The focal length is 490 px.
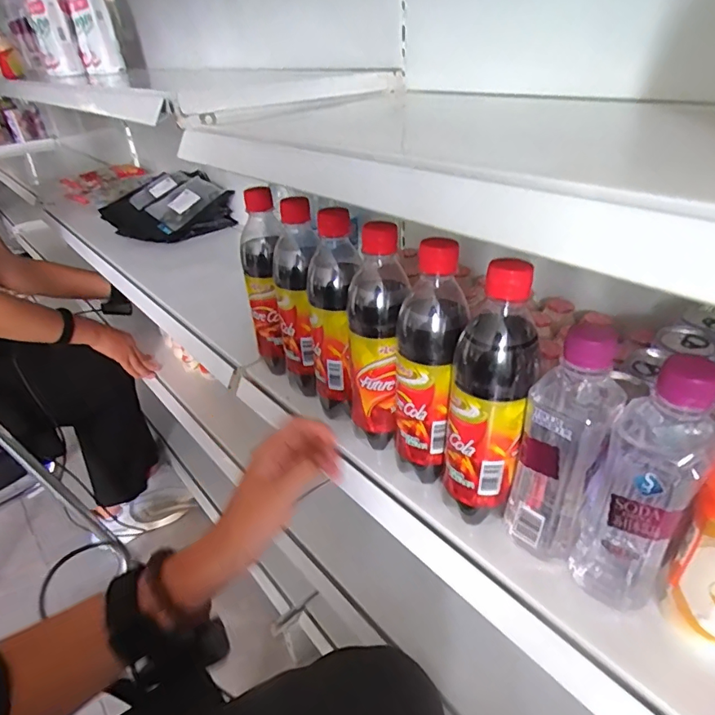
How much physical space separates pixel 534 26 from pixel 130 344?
0.986 metres

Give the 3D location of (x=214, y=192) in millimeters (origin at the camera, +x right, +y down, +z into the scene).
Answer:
(-316, -365, 1082)

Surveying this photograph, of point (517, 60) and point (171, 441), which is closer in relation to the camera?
point (517, 60)

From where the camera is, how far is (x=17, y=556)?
139.5 centimetres

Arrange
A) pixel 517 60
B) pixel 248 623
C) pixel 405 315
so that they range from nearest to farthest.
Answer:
pixel 405 315, pixel 517 60, pixel 248 623

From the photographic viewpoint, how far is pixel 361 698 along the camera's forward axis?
20.85 inches

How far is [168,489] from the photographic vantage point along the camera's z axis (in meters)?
1.289

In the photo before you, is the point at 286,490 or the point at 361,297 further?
the point at 361,297

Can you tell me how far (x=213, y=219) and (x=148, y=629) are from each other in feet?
3.049

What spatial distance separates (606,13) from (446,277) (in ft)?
2.074

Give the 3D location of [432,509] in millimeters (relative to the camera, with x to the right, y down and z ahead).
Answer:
(73, 149, 478)

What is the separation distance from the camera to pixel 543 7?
0.706 m

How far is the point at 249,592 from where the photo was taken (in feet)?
3.692

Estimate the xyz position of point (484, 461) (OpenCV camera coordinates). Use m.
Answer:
(0.100, 0.082, 0.385)

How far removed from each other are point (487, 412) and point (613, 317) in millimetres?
270

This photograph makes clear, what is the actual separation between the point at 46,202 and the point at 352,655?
153.7cm

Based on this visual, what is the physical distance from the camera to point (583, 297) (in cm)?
56.4

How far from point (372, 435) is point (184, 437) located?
104.5 centimetres

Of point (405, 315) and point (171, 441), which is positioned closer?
point (405, 315)

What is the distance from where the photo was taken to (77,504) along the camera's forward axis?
108.1cm

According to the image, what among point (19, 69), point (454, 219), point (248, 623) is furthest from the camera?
point (19, 69)

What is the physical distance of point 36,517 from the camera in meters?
1.395

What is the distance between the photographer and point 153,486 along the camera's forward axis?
4.161ft
